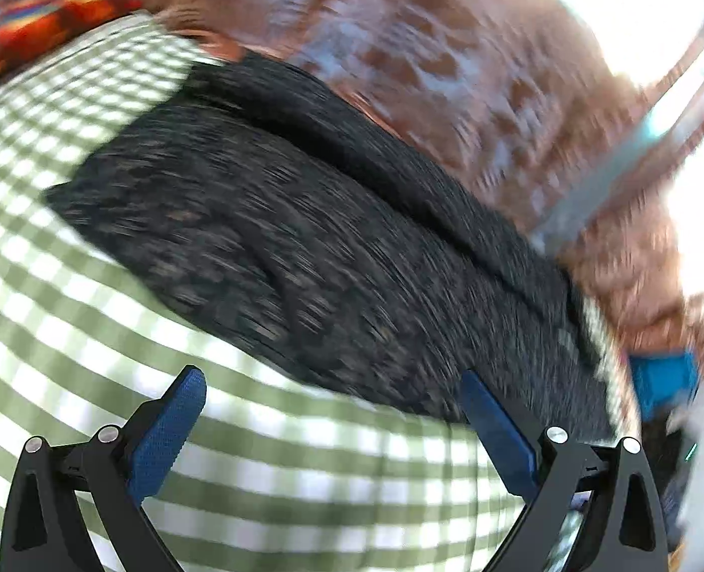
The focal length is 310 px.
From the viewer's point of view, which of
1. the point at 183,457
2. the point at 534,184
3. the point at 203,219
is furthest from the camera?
the point at 534,184

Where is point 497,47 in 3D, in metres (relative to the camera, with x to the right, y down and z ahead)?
(0.204, -0.321, 0.293)

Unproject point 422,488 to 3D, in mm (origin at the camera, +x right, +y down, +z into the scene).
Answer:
(42, 115, 147)

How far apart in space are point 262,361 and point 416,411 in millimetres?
97

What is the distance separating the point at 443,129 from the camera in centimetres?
44.1

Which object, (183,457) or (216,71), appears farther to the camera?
(216,71)

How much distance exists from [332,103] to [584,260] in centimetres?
59.4

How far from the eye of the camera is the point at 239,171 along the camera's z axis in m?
0.183

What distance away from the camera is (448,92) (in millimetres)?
379

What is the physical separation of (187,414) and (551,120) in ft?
1.752

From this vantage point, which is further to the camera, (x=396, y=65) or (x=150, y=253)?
(x=396, y=65)

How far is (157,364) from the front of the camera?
0.366 ft

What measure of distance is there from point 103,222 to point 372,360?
0.162m

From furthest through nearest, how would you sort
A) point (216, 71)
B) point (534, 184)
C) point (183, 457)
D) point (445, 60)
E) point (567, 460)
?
point (534, 184)
point (445, 60)
point (216, 71)
point (183, 457)
point (567, 460)

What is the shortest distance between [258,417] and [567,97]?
0.530 metres

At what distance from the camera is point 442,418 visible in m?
0.182

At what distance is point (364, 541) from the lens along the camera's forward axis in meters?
0.115

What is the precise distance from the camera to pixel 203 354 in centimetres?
12.6

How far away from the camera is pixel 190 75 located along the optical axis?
21.5 centimetres

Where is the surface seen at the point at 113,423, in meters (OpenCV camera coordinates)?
(-0.094, 0.055, 0.087)

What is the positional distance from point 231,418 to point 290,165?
0.174m

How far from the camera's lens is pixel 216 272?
14.6 cm

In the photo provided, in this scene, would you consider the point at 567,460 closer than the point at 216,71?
Yes
